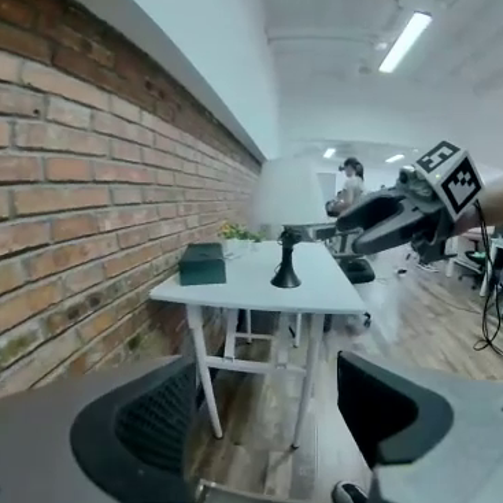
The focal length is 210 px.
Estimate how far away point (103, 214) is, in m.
0.421
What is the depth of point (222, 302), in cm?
53.1
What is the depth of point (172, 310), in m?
0.731
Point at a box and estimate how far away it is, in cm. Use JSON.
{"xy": [202, 266], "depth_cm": 61.1}
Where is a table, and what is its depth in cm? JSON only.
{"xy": [256, 295], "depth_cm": 57.1}
